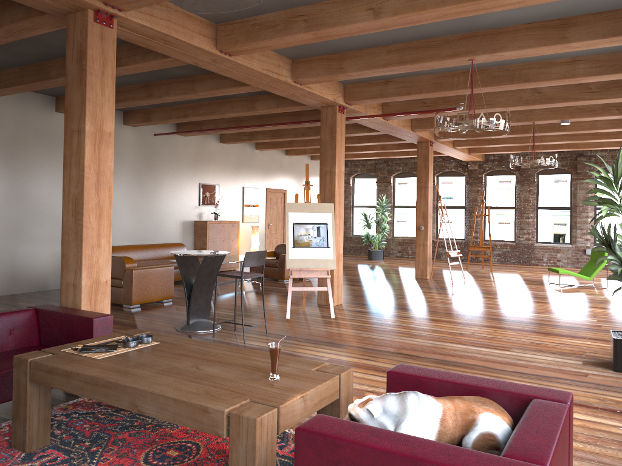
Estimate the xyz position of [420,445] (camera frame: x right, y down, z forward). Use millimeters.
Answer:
(382, 831, 1886)

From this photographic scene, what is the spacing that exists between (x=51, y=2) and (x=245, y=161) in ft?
32.2

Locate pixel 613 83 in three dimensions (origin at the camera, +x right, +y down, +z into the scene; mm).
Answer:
(4293, -1774, 7644)

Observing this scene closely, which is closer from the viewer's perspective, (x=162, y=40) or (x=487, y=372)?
(x=487, y=372)

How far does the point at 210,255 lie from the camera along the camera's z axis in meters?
6.31

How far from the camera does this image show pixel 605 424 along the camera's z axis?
12.1ft

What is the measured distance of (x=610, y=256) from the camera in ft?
16.0

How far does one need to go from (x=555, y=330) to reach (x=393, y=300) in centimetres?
276

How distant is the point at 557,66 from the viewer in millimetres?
6674

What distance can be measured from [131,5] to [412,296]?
6723mm

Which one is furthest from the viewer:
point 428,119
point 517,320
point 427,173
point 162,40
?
point 427,173

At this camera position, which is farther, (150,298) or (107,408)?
(150,298)

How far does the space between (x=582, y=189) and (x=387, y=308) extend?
9392 millimetres

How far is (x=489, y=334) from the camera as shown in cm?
644

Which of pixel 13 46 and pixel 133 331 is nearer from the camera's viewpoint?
pixel 133 331

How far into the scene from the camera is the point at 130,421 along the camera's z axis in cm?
353

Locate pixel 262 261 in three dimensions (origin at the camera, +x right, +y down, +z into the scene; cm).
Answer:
(-55, 60, 610)

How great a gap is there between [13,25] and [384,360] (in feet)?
15.5

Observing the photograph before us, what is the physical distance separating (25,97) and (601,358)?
30.0 ft

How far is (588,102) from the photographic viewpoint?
7897 mm

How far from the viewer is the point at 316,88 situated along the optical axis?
7.48 meters

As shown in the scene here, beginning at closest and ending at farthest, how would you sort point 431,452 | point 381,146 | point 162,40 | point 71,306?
point 431,452 < point 71,306 < point 162,40 < point 381,146

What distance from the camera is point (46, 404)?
3.14 m
